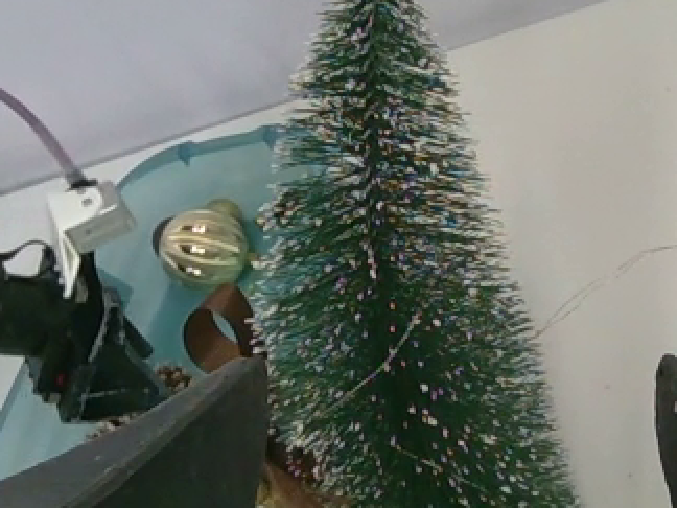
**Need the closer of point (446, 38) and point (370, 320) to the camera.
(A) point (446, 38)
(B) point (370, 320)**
B

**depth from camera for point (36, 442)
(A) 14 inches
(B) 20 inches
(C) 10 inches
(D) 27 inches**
D

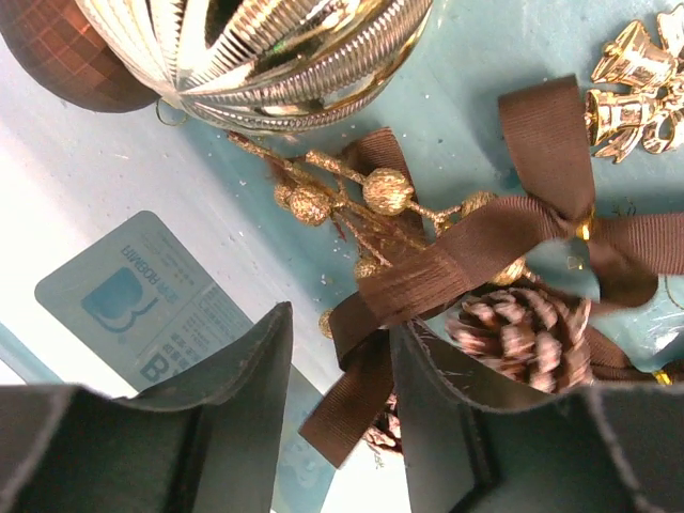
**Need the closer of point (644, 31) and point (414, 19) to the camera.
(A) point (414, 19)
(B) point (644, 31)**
A

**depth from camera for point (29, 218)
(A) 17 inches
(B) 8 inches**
B

